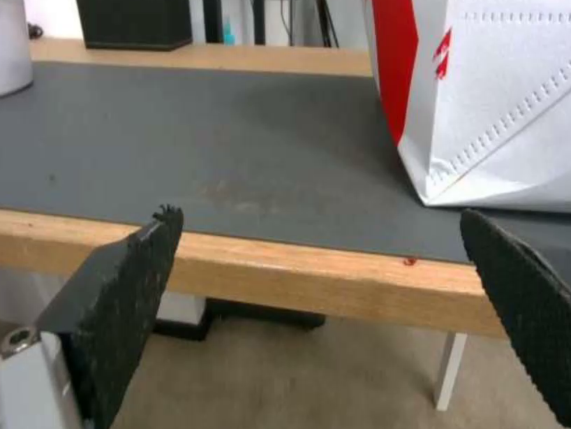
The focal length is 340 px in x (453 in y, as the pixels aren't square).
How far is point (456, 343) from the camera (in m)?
0.95
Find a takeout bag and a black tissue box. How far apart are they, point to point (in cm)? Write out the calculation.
Takeout bag: at (502, 66), depth ≈ 22.0 cm
Black tissue box: at (130, 17), depth ≈ 71.8 cm
Gap in the image plane ≈ 55.0 cm
Depth gap = 71.8 − 22.0 = 49.8 cm
Total distance = √(gap in the image plane² + depth gap²) = √(55.0² + 49.8²) = 74.2 cm
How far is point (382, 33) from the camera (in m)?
0.27
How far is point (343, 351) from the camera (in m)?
1.18
